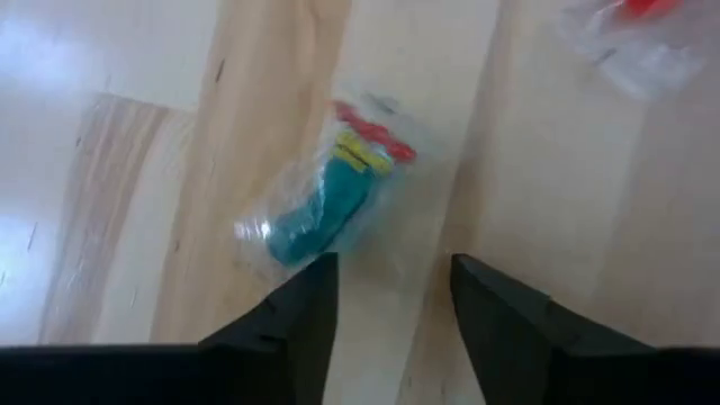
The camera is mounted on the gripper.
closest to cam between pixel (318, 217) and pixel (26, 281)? pixel (318, 217)
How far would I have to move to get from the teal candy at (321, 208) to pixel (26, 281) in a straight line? 11.7 centimeters
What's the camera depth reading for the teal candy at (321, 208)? 10.6 centimeters
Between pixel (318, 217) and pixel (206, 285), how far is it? 4.8 centimeters
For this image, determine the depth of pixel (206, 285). 12.2 centimeters
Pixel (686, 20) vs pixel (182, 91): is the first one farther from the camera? no
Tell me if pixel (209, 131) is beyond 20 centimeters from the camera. no
